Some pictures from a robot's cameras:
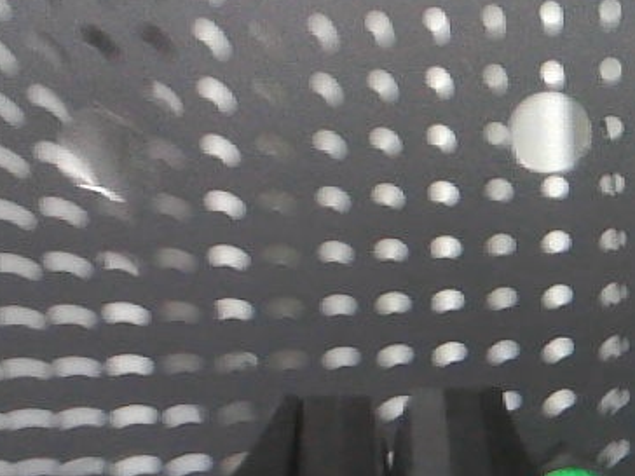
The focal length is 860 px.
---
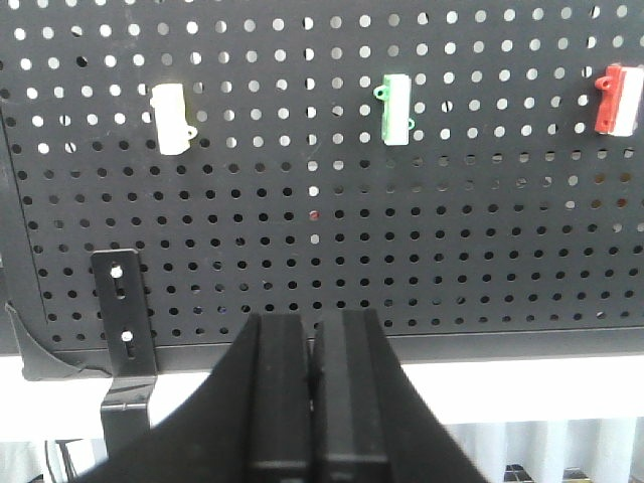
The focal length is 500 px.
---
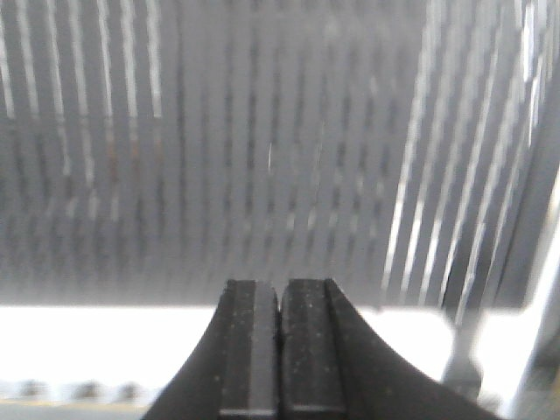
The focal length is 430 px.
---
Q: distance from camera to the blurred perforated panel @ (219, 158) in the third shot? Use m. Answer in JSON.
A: {"result_m": 0.31}
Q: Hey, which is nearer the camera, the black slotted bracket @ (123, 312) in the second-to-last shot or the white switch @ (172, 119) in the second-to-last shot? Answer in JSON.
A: {"result": "white switch"}
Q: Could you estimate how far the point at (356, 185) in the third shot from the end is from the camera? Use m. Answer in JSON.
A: {"result_m": 0.24}
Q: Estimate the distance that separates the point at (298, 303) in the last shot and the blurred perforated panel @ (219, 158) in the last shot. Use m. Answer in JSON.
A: {"result_m": 0.22}
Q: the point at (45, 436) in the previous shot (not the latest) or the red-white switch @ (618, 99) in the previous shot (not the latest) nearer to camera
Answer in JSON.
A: {"result": "red-white switch @ (618, 99) in the previous shot (not the latest)"}
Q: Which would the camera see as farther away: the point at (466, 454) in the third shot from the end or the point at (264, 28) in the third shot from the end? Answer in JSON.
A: {"result": "point at (264, 28) in the third shot from the end"}
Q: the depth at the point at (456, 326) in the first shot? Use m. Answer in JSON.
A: {"result_m": 0.24}
